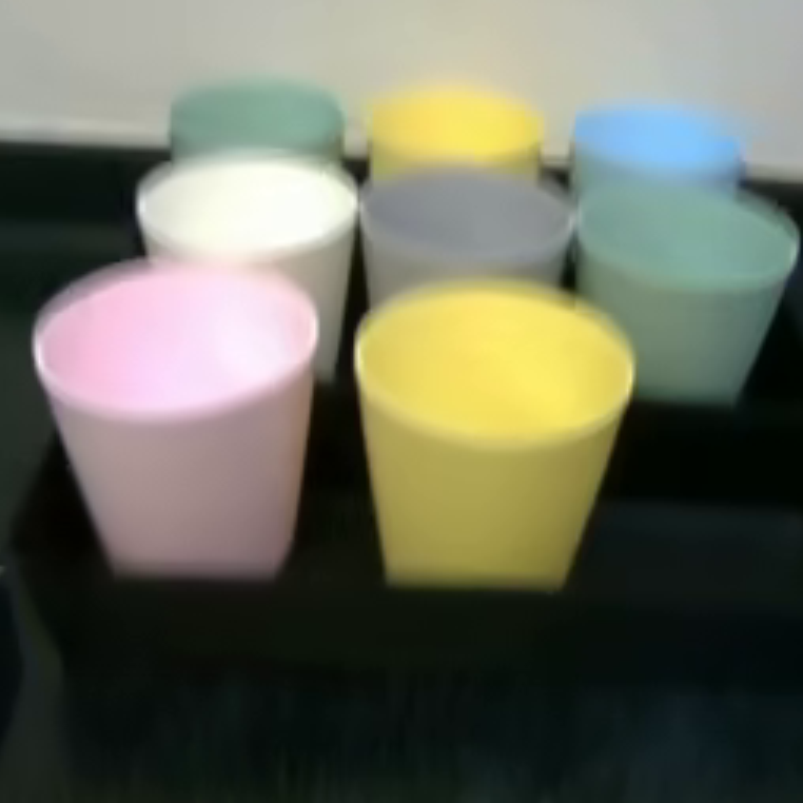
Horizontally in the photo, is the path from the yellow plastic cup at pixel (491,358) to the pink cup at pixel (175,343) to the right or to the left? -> left
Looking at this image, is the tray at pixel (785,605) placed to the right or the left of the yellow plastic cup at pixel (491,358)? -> right
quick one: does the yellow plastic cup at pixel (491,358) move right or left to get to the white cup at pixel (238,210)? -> left
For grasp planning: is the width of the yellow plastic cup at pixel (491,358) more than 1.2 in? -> yes
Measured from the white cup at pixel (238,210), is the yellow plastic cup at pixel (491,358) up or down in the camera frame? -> down
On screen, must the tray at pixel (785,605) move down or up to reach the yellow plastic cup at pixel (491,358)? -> up
